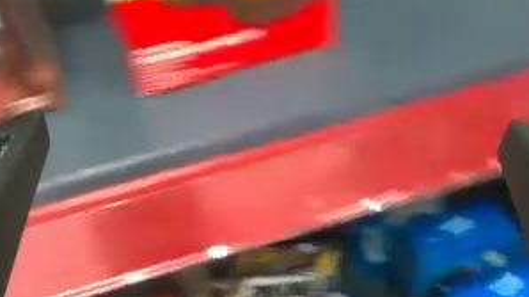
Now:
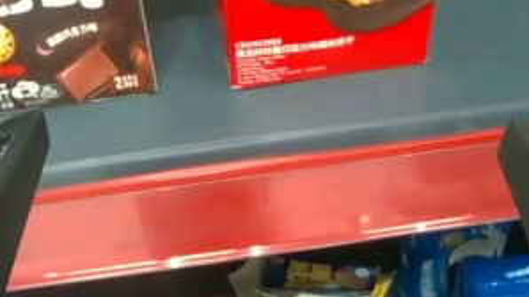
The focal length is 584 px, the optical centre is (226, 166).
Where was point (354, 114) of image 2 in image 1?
[270, 108]
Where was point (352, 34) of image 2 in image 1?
[257, 26]
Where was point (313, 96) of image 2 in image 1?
[228, 94]
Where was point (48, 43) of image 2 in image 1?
out of view
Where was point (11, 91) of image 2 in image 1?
out of view
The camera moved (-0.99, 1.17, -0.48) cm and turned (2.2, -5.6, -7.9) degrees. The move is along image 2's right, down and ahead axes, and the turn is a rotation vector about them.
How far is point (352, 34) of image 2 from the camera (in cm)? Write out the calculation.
Match in image 1: (257, 26)
Lens distortion: small
Corrected for the turn = (257, 26) rotated by (-2.2, 5.6, 7.9) degrees = (332, 58)
Parallax in y = 58 - 34 = 24 px
Pixels from centre = 58 - 166 = -108 px
Depth = (focal length · move down - pixels from centre · move ahead) / parallax = (584 · 1.17 - (-108) · (-0.48)) / 24 = (683.28 - 51.84) / 24 = 631.44 / 24 = 26.3 cm
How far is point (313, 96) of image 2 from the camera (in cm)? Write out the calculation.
Match in image 1: (228, 94)
Lens distortion: small
Corrected for the turn = (228, 94) rotated by (-2.2, 5.6, 7.9) degrees = (293, 121)
Parallax in y = 121 - 96 = 25 px
Pixels from centre = 121 - 166 = -45 px
Depth = (focal length · move down - pixels from centre · move ahead) / parallax = (584 · 1.17 - (-45) · (-0.48)) / 25 = (683.28 - 21.6) / 25 = 661.68 / 25 = 26.5 cm
